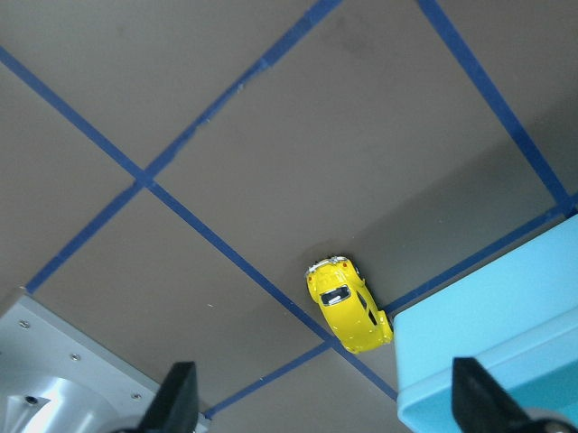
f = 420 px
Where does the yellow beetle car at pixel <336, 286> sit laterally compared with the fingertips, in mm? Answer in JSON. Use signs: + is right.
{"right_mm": 25}
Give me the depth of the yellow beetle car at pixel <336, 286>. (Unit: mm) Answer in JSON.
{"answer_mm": 350}
